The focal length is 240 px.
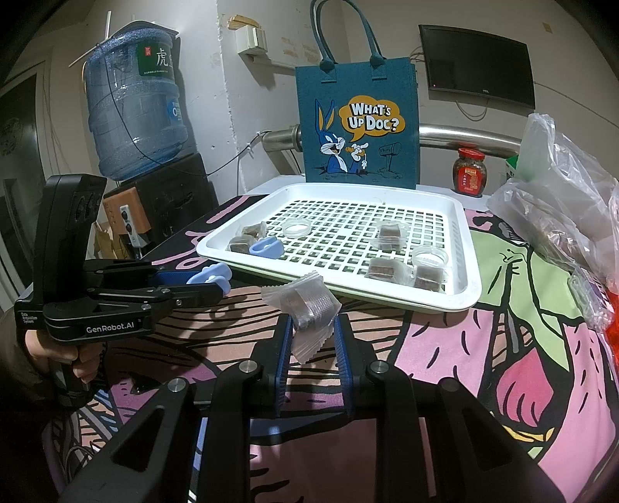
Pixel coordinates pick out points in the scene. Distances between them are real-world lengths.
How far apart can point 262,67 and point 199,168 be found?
1.227ft

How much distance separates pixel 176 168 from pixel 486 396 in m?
0.67

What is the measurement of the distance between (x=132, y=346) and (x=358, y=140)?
20.86 inches

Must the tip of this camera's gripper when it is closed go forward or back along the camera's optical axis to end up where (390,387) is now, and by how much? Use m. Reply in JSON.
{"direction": "back", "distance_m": 0.064}

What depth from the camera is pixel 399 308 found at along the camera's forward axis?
20.5 cm

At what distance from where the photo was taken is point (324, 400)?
14.3 cm

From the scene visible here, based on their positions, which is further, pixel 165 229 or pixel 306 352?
pixel 165 229

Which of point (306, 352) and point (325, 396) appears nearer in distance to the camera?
point (306, 352)

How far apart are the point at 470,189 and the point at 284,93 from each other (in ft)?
2.13

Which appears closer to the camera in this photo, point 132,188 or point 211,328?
point 211,328

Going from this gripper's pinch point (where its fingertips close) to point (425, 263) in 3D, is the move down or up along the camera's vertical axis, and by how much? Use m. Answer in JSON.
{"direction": "up", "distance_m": 0.033}

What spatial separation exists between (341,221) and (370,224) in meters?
0.04

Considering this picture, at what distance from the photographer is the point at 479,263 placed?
0.785ft

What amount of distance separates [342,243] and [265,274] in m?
0.11

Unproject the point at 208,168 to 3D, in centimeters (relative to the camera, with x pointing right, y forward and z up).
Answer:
(-30.1, 61.7, 26.9)

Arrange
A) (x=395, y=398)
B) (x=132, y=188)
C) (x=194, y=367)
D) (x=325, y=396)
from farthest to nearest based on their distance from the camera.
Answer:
(x=132, y=188) > (x=194, y=367) > (x=325, y=396) > (x=395, y=398)

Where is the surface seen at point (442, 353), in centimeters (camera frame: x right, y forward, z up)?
(10.4, 15.7, -7.4)

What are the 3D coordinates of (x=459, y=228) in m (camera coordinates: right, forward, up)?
(0.179, 0.247, 0.037)

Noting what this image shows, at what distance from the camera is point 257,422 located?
0.13 metres

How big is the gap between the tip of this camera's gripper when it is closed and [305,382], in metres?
0.06

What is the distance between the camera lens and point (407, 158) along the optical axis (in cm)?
42.5

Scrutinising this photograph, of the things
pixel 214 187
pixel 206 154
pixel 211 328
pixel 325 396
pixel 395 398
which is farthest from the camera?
pixel 214 187

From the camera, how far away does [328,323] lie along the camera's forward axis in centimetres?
12.2

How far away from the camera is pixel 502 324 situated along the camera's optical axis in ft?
0.53

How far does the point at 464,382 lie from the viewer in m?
0.13

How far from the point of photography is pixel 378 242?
0.26 m

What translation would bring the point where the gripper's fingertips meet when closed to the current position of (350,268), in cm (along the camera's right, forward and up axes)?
(4.0, 11.6, 2.8)
